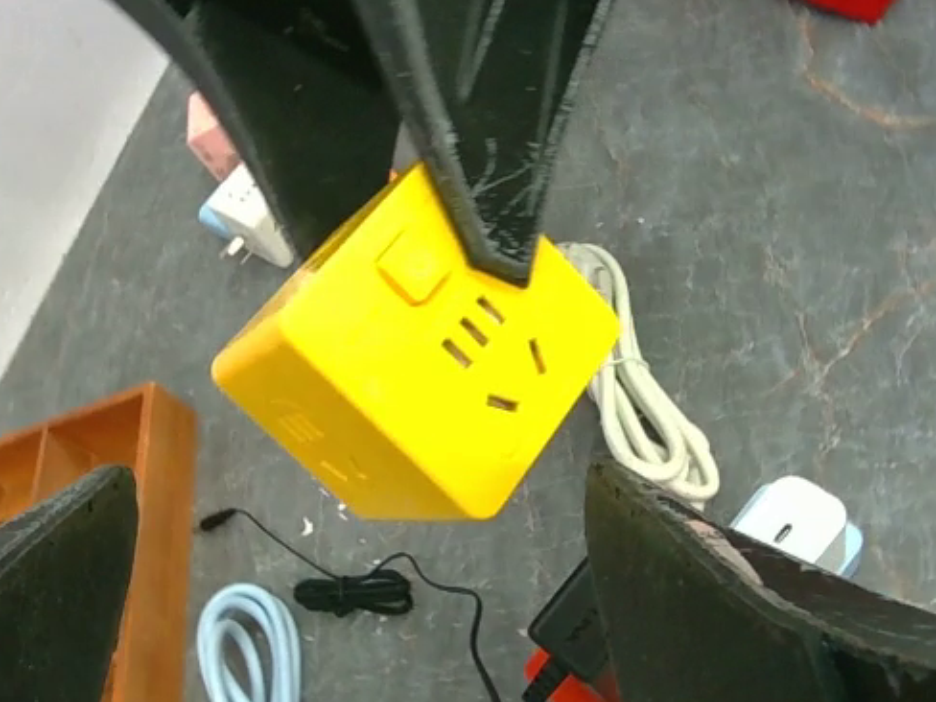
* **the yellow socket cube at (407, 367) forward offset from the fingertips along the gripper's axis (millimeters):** 24
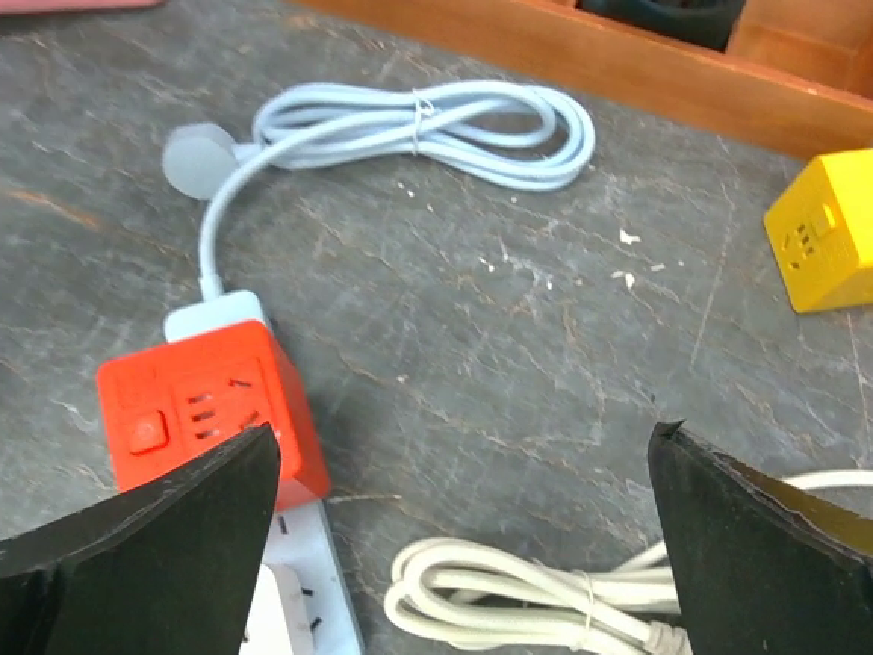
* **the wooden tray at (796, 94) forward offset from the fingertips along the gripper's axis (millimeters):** 233
